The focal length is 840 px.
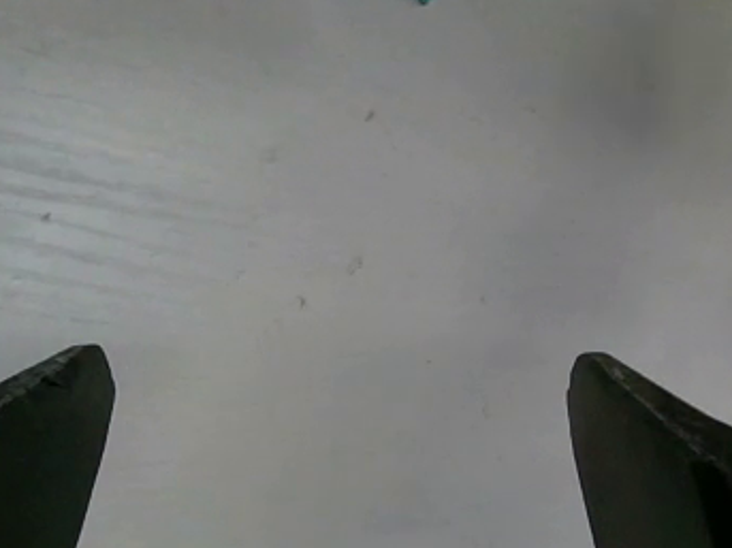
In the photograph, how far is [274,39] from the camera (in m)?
0.195

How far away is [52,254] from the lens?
18.3 centimetres

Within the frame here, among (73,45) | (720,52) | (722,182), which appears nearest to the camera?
(73,45)

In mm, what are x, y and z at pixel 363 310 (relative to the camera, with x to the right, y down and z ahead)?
(-1, 11, 257)

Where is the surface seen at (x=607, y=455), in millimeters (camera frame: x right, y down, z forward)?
(36, 27, 126)

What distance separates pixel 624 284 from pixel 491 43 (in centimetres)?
15.2

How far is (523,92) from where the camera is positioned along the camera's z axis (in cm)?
26.0

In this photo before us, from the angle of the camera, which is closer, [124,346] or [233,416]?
[124,346]

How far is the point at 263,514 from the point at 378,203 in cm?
10.8

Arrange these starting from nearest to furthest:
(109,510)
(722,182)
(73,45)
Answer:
1. (73,45)
2. (109,510)
3. (722,182)

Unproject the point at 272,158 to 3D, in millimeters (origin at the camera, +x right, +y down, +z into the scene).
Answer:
(-23, -29, 210)

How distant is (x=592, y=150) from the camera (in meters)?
0.297

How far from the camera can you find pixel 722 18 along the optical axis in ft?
1.032

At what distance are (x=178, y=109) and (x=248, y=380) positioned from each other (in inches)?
3.32

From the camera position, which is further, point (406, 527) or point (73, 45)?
point (406, 527)

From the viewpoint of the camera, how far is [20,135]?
6.60 inches

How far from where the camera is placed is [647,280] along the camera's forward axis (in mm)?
367

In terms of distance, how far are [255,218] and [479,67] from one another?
8.1 cm

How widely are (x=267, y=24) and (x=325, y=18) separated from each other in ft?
0.054

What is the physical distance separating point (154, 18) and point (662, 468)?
13.4 centimetres

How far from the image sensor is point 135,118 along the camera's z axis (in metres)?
0.182

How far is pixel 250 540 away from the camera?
270 mm

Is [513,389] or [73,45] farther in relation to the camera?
[513,389]
